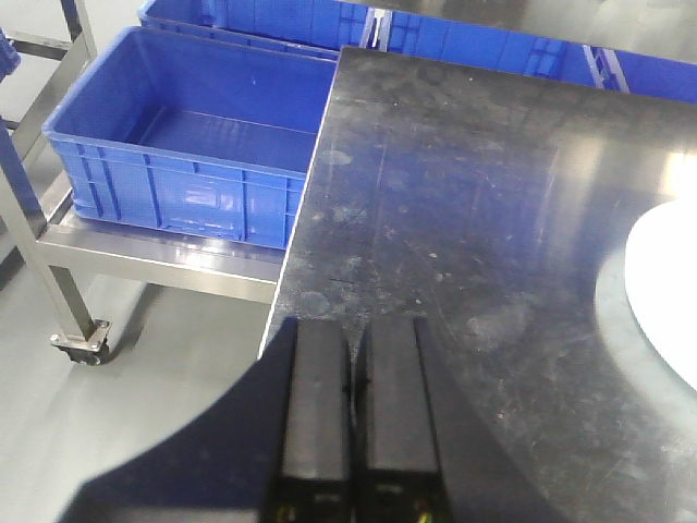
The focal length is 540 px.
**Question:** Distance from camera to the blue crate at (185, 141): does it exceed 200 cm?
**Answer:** Nope

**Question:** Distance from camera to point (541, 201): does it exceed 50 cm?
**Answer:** Nope

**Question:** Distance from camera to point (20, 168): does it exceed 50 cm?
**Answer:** Yep

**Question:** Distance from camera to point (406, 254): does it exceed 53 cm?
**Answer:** Nope

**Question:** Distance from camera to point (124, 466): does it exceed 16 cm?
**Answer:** Nope

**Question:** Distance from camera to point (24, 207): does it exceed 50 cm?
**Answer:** Yep

